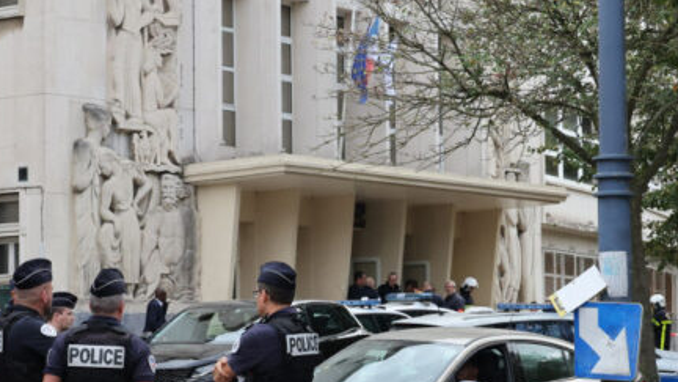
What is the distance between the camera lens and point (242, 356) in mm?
9235

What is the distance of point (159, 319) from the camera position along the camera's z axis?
89.7 ft

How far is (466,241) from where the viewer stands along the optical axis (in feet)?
136

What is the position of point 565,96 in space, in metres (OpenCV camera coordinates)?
(2.88, -1.20, 22.08)

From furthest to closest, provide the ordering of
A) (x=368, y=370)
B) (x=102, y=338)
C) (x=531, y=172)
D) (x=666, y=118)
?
(x=531, y=172), (x=666, y=118), (x=368, y=370), (x=102, y=338)

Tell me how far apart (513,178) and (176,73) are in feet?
39.3

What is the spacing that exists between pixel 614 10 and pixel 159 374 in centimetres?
909

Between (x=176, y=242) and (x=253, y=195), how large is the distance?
3.08m

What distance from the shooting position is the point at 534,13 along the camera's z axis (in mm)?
21878

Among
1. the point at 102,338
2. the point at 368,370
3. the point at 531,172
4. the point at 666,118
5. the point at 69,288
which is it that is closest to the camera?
the point at 102,338

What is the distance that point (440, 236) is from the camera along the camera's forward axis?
3995cm

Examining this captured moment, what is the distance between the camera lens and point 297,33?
3560 cm

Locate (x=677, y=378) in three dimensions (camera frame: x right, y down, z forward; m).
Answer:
(4.44, 2.46, 22.73)

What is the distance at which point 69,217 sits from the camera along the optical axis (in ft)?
97.6

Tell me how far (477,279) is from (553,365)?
2567 centimetres

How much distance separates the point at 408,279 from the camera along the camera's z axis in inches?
1589

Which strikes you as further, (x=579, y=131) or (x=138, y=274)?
(x=579, y=131)

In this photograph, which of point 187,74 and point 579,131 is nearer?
point 187,74

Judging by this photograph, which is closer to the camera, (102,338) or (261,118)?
(102,338)

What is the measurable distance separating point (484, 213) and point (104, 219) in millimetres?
13400

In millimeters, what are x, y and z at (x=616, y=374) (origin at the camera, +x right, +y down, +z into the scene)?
(1911, 1269, 11922)

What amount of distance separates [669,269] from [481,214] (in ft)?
69.7

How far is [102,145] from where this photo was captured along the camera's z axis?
99.3ft
